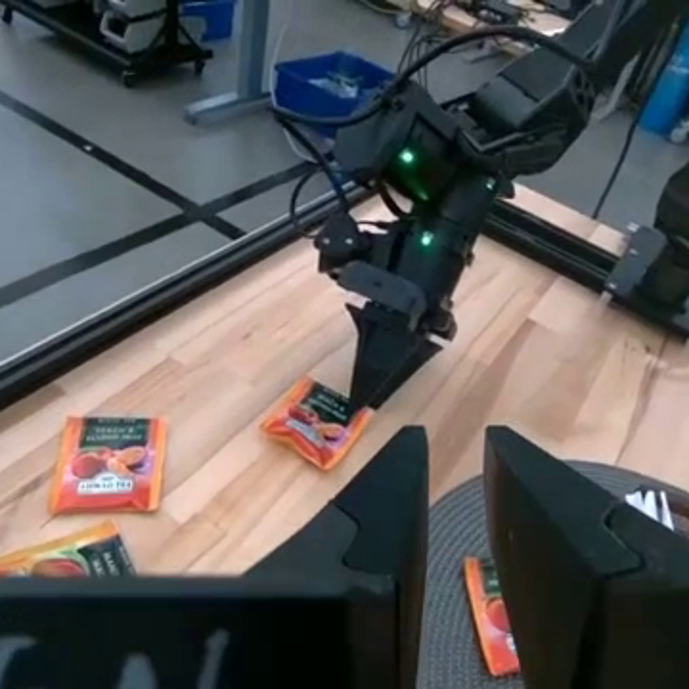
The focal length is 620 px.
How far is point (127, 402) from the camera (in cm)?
45.6
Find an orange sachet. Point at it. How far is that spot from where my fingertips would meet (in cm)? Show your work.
Where the fingertips would meet: pixel (458, 459), depth ≈ 11.0 cm
Orange sachet: pixel (113, 448), depth ≈ 41.8 cm
Ahead = object depth − fingertip depth = 41.8 − 11.0 = 30.8 cm
Right of the fingertips ≈ -20.5 cm
Down from the fingertips ≈ 4.7 cm
Distance = √(ahead² + right² + down²) = √(30.8² + (-20.5)² + 4.7²) = 37.3 cm
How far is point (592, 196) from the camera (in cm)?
313.6
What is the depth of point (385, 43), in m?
3.805
